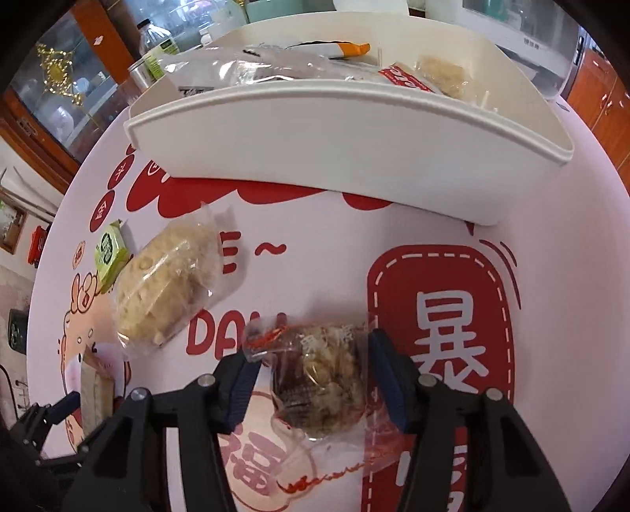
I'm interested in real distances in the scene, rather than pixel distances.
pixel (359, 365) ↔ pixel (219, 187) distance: 16.8 cm
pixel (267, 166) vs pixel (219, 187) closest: pixel (267, 166)
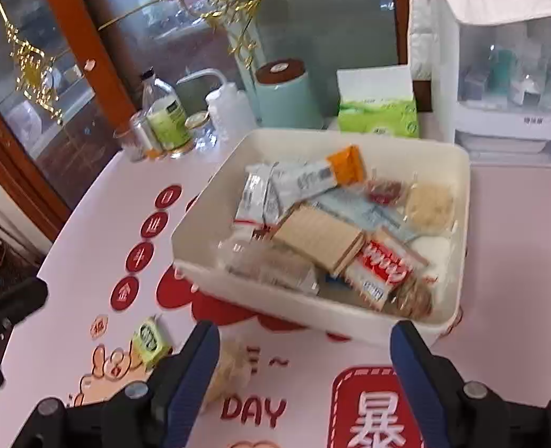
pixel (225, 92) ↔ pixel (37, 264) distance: 148.4 cm
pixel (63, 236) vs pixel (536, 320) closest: pixel (536, 320)
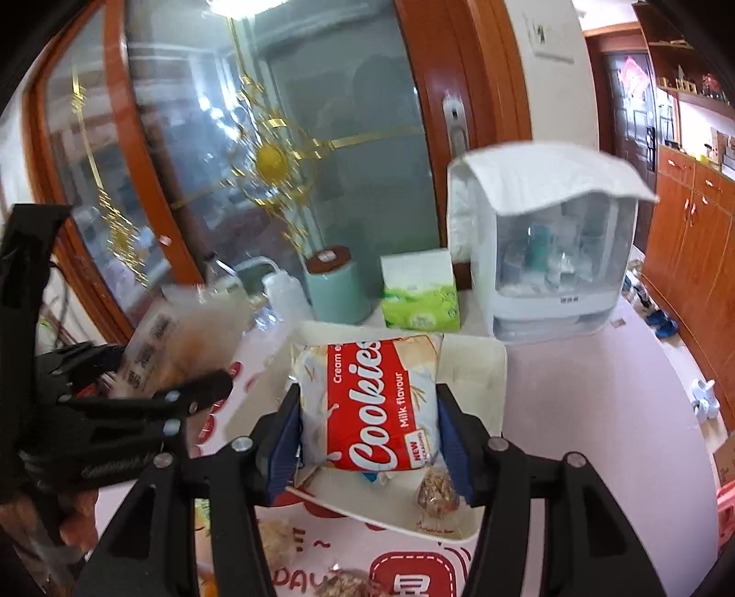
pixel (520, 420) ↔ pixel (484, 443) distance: 31.3 cm
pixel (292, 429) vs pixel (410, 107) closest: pixel (292, 429)
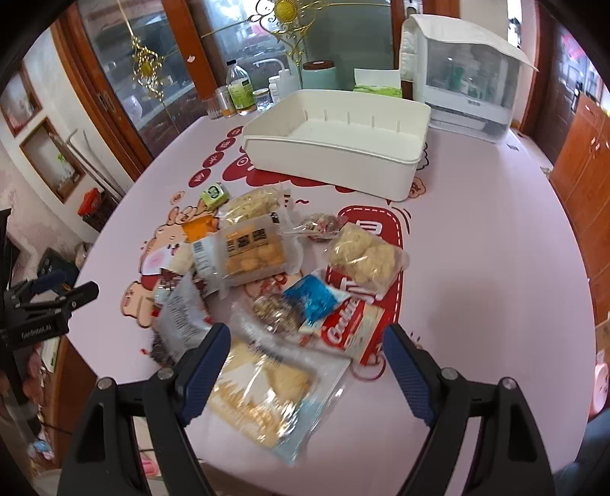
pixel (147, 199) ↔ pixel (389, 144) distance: 57.5 cm
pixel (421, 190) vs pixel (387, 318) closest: pixel (387, 318)
